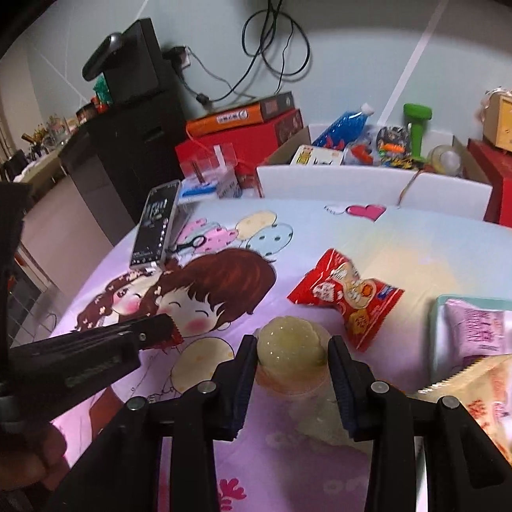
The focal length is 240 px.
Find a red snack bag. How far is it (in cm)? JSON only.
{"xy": [334, 283], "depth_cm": 19.0}
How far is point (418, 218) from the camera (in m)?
0.29
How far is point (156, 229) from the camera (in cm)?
34.0
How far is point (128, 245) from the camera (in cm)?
38.0
